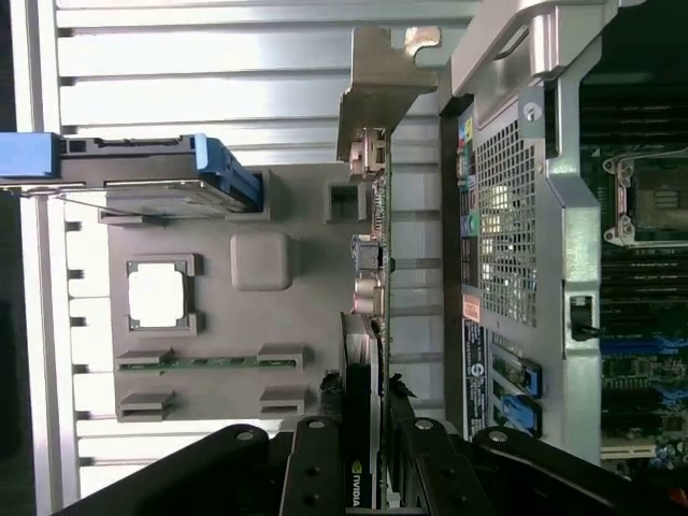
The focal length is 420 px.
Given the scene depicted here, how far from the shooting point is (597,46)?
19.7cm

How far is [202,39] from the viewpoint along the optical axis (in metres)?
0.349

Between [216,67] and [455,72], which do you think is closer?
[455,72]

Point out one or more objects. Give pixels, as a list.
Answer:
- gpu [364,259]

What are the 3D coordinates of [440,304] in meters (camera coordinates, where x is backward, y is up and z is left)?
(-0.358, -0.035, -0.082)

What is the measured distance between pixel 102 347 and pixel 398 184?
28.6 cm

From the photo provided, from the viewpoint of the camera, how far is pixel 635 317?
0.338m

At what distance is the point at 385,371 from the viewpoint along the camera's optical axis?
0.439ft

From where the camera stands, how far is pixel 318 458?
0.089 m

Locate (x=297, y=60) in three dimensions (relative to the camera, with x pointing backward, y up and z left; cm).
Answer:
(-35.0, 16.8, 3.8)

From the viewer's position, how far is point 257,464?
0.309 ft

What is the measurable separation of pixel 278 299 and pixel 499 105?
217mm

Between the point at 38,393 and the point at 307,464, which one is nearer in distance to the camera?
the point at 307,464

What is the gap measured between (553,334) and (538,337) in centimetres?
1.5

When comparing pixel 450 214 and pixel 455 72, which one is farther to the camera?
pixel 450 214

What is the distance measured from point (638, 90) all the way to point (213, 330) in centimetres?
39.2

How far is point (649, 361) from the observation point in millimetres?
340

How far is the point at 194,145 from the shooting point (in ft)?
0.648
